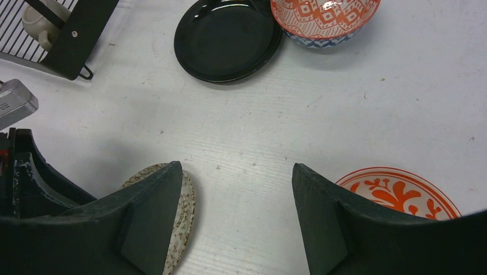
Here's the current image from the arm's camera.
The dish rack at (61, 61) within 23 centimeters of the fingers' ends? Write 1 for yes and 0 for no. 0
Depth to the black plate at (228, 31), please. Answer in a sentence. The black plate at (228, 31) appears at a camera distance of 34.7 centimeters.
Tell me which is closer to the gripper: the speckled plate at (185, 213) or the patterned bowl at (320, 23). Answer in a sentence. Of the speckled plate at (185, 213) and the patterned bowl at (320, 23), the one with less distance to the fingertips is the speckled plate.
what's the side-to-side gap from the fingers to the black plate at (228, 31)
Answer in a sentence. To be in line with the black plate at (228, 31), the fingertips should slide 1.4 centimeters to the left.
